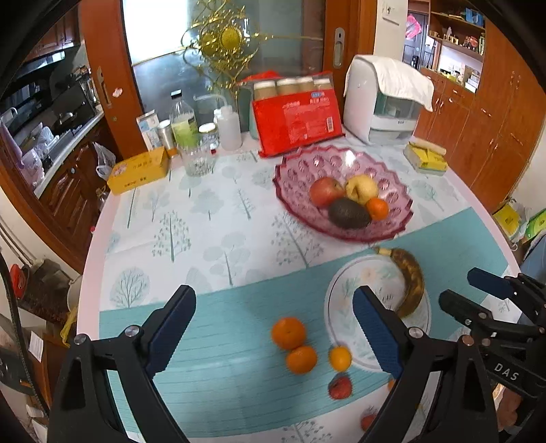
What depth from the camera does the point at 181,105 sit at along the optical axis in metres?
0.454

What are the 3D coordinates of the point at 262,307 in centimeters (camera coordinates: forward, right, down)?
(30.2, -1.3, 11.6)

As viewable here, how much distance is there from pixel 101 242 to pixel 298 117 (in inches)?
23.13

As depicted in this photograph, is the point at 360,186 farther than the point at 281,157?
No

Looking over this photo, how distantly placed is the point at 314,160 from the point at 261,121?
0.163 m

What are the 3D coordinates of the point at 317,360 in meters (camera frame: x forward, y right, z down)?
(0.250, 0.064, 0.182)

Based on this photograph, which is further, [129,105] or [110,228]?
[129,105]

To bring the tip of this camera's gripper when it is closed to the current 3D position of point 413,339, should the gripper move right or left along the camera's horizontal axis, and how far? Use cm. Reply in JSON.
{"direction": "right", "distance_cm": 5.7}

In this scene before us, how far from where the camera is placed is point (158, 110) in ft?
1.679

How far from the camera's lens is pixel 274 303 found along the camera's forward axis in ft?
1.004

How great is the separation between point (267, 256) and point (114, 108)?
646mm

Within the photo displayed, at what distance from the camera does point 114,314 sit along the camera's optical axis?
28.1 centimetres

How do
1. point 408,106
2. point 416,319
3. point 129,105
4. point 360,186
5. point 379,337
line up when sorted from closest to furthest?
point 379,337, point 416,319, point 360,186, point 129,105, point 408,106

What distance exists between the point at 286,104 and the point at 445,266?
1.740 feet

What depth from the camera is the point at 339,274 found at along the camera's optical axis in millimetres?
332

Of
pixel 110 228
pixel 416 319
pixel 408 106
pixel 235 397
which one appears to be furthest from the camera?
pixel 408 106

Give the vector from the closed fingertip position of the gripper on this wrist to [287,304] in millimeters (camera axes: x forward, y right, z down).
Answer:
(174, 24, 77)

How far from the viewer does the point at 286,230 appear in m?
0.390

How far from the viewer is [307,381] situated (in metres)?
0.231

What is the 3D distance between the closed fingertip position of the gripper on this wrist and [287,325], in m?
0.152

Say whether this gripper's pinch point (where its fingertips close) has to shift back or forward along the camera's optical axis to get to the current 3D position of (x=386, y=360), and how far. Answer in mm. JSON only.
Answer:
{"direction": "back", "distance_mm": 65}

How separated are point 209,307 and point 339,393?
228mm

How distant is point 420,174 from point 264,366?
64.4cm

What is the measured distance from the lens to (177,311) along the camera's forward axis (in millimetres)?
87

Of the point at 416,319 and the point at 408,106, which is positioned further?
the point at 408,106

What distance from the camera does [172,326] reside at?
8.1 cm

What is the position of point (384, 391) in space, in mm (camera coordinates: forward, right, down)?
(207, 165, 235)
